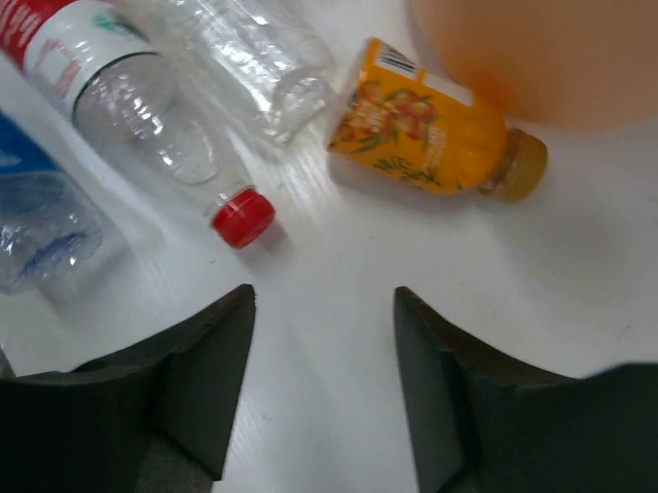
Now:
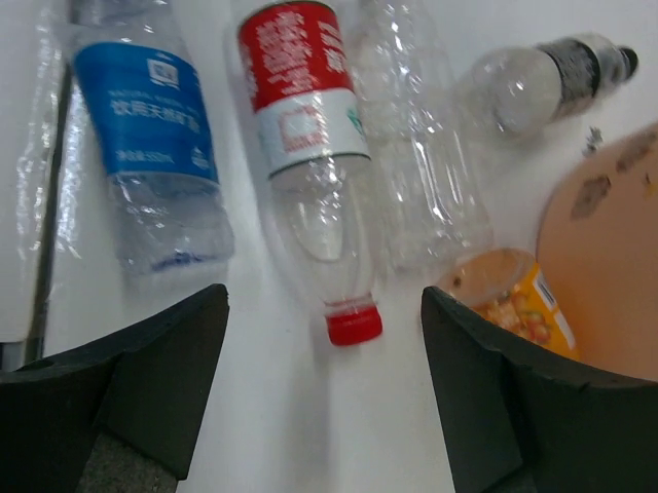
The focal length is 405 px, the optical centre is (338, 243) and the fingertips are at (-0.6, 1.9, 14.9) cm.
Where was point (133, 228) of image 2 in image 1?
out of view
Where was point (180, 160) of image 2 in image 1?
out of view
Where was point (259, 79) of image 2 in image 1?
[1, 48]
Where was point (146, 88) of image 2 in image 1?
out of view
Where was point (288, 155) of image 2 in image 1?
[65, 103]
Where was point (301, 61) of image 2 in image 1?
[12, 4]
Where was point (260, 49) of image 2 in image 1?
out of view
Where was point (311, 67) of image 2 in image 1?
[25, 2]
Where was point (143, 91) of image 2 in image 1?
out of view
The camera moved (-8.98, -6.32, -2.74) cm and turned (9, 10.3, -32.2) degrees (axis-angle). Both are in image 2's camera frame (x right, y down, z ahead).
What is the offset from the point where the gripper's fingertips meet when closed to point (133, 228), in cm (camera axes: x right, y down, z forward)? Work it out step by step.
Same point in image 1: out of view, so can't triangulate
Depth by eye ≈ 19.1 cm
Right of the camera = (x − centre x) × depth ÷ focal length = (133 − 338) × 19.1 ÷ 405 = -9.7 cm
Down from the camera = (y − centre y) × depth ÷ focal length = (228 − 243) × 19.1 ÷ 405 = -0.7 cm
Offset = (right, down, depth) − fingertips = (-9.7, -0.7, 19.1) − (-0.6, 1.9, 14.9) = (-9.1, -2.6, 4.2) cm
Between the fingers? no
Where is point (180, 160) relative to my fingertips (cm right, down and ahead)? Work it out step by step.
Same point in image 1: out of view, so can't triangulate
Depth by eye ≈ 19.6 cm
Right of the camera = (x − centre x) × depth ÷ focal length = (180 − 338) × 19.6 ÷ 405 = -7.6 cm
Down from the camera = (y − centre y) × depth ÷ focal length = (160 − 243) × 19.6 ÷ 405 = -4.0 cm
Offset = (right, down, depth) − fingertips = (-7.6, -4.0, 19.6) − (-0.6, 1.9, 14.9) = (-7.0, -5.9, 4.7) cm
Between the fingers? no
